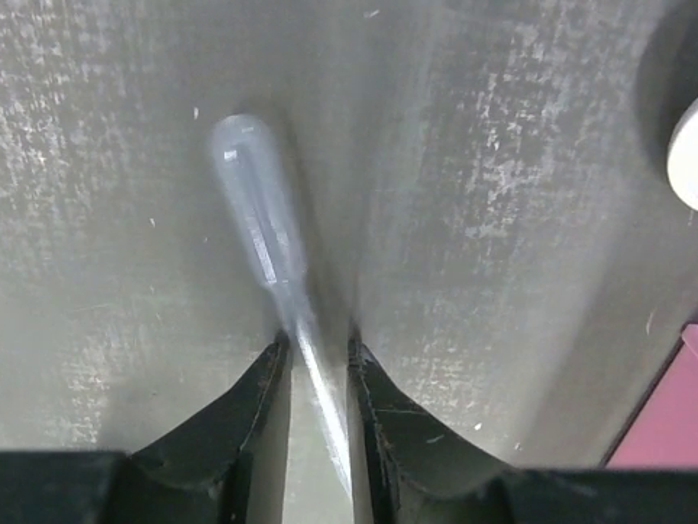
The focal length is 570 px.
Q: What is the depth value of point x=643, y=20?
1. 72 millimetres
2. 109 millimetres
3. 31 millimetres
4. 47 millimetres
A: 2
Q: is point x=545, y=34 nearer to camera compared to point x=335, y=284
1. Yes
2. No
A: 1
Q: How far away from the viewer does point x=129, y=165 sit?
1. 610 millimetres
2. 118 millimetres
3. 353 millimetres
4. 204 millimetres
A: 2
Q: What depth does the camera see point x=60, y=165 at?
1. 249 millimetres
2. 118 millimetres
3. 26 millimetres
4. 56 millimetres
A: 2
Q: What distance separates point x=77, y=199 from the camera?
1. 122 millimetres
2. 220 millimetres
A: 1
